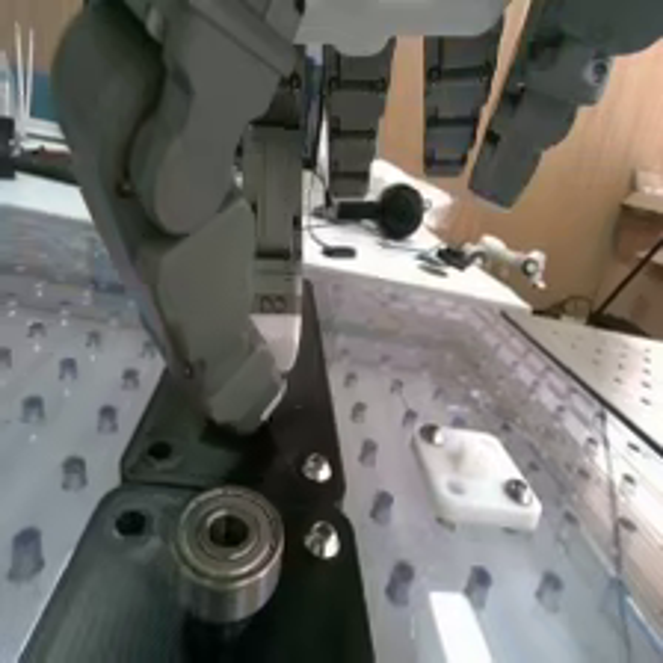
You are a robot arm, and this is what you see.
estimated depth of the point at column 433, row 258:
87 centimetres.
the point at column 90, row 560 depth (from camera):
9 centimetres.
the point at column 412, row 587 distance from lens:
11 centimetres.
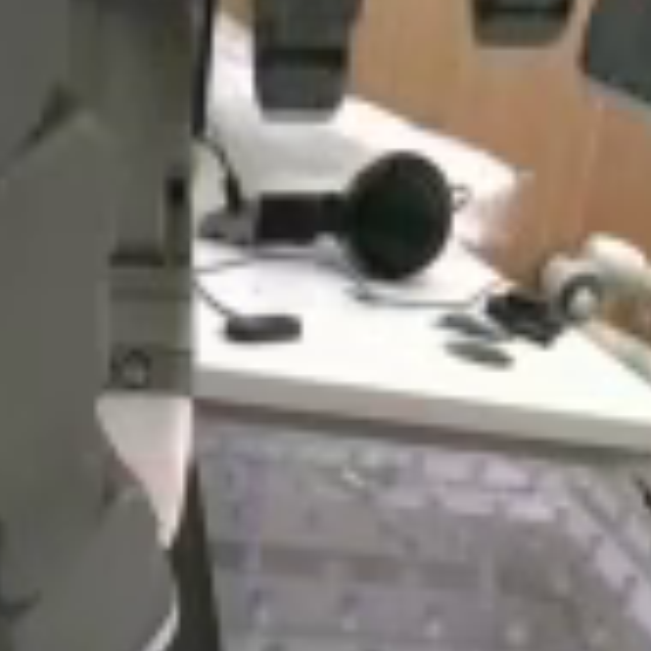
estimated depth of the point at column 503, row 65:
258 centimetres.
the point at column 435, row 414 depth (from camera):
68 centimetres.
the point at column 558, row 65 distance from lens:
262 centimetres.
